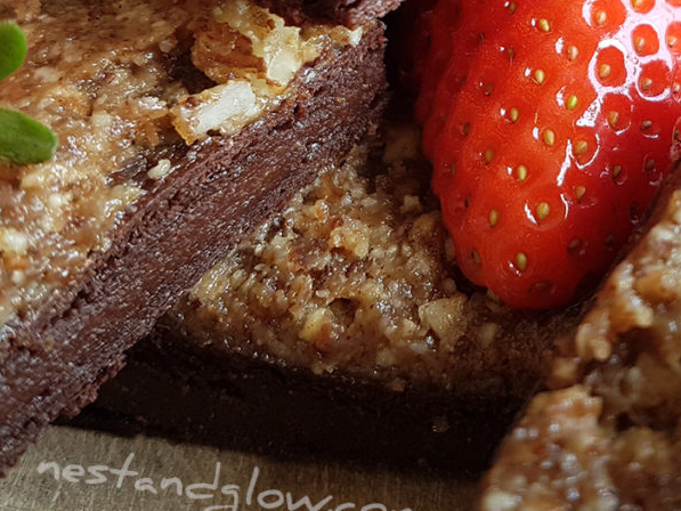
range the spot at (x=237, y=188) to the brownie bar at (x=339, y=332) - 1.4 cm
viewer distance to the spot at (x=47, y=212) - 13.1 cm
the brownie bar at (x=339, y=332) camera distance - 14.2 cm
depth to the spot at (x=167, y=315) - 14.4 cm
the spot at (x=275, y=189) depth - 14.8 cm
